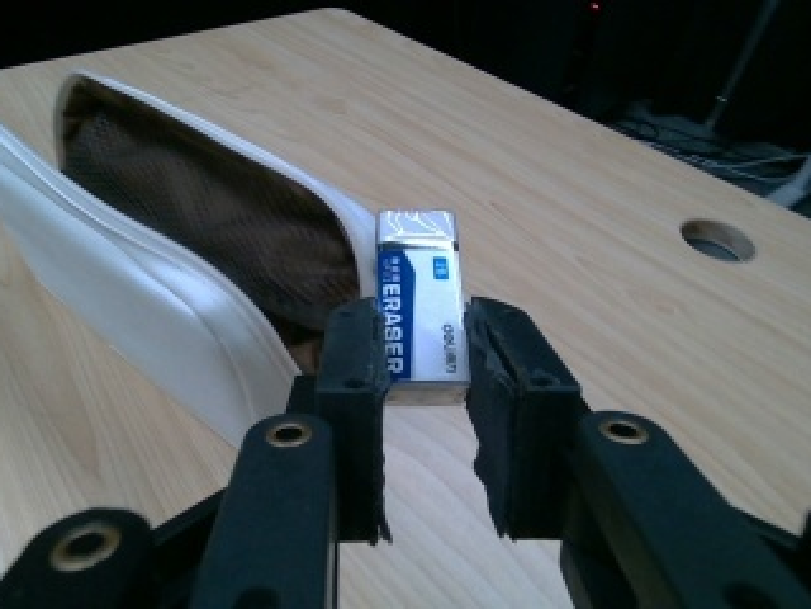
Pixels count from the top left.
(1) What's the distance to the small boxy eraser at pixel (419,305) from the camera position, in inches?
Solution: Approx. 3.7 in.
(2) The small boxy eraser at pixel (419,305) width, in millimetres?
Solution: Approx. 14 mm.
